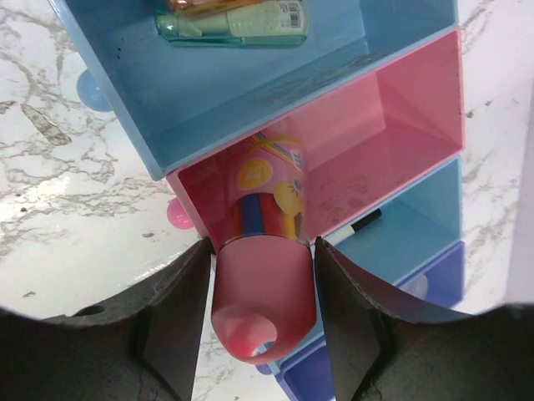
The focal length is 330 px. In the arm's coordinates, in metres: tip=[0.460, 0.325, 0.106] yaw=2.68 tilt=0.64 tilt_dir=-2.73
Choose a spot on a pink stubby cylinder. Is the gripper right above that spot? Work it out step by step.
Pink stubby cylinder: pixel (267, 288)
Going straight down, the gripper lands at: (261, 246)
Offset right in the image ≈ -0.012 m
Offset up in the image ≈ 0.002 m
Image right, in the arm's axes = (cos(yaw), sin(yaw)) = (cos(2.68), sin(2.68)) = (-0.895, 0.445)
Image up, in the arm's axes = (-sin(yaw), cos(yaw)) = (-0.445, -0.895)
Move = offset right * image right + offset up * image up = -0.012 * (-0.895, 0.445) + 0.002 * (-0.445, -0.895) = (0.010, -0.007) m
Target = tip + move = (0.460, 0.325) + (0.010, -0.007) = (0.470, 0.318) m
Length of the move = sqrt(0.010^2 + (-0.007)^2) = 0.012 m
Lined up (within 0.02 m)? 0.012 < 0.02, so yes
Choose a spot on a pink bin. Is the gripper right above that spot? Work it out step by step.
Pink bin: pixel (393, 125)
Going straight down, the gripper lands at: (261, 246)
Offset right in the image ≈ 0.149 m
Offset up in the image ≈ 0.033 m
Image right, in the arm's axes = (cos(yaw), sin(yaw)) = (cos(2.68), sin(2.68)) = (-0.895, 0.445)
Image up, in the arm's axes = (-sin(yaw), cos(yaw)) = (-0.445, -0.895)
Move = offset right * image right + offset up * image up = 0.149 * (-0.895, 0.445) + 0.033 * (-0.445, -0.895) = (-0.148, 0.037) m
Target = tip + move = (0.460, 0.325) + (-0.148, 0.037) = (0.312, 0.362) m
Length of the move = sqrt((-0.148)^2 + 0.037^2) = 0.153 m
Lined up (within 0.02 m)? 0.153 >= 0.02, so no
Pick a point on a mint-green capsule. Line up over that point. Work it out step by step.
Mint-green capsule: pixel (242, 23)
Going straight down, the gripper lands at: (261, 246)
Offset right in the image ≈ 0.020 m (as if seen from straight overhead; perspective puts the point's pixel left of the landing spot)
Offset up in the image ≈ 0.098 m
Image right, in the arm's axes = (cos(yaw), sin(yaw)) = (cos(2.68), sin(2.68)) = (-0.895, 0.445)
Image up, in the arm's axes = (-sin(yaw), cos(yaw)) = (-0.445, -0.895)
Move = offset right * image right + offset up * image up = 0.020 * (-0.895, 0.445) + 0.098 * (-0.445, -0.895) = (-0.062, -0.079) m
Target = tip + move = (0.460, 0.325) + (-0.062, -0.079) = (0.398, 0.246) m
Length of the move = sqrt((-0.062)^2 + (-0.079)^2) = 0.100 m
Already lined up (within 0.02 m)? 0.100 >= 0.02, so no
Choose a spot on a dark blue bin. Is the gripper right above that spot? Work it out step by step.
Dark blue bin: pixel (446, 279)
Going straight down, the gripper lands at: (261, 246)
Offset right in the image ≈ 0.191 m
Offset up in the image ≈ -0.097 m
Image right, in the arm's axes = (cos(yaw), sin(yaw)) = (cos(2.68), sin(2.68)) = (-0.895, 0.445)
Image up, in the arm's axes = (-sin(yaw), cos(yaw)) = (-0.445, -0.895)
Move = offset right * image right + offset up * image up = 0.191 * (-0.895, 0.445) + (-0.097) * (-0.445, -0.895) = (-0.128, 0.172) m
Target = tip + move = (0.460, 0.325) + (-0.128, 0.172) = (0.332, 0.497) m
Length of the move = sqrt((-0.128)^2 + 0.172^2) = 0.214 m
Lined up (within 0.02 m)? 0.214 >= 0.02, so no
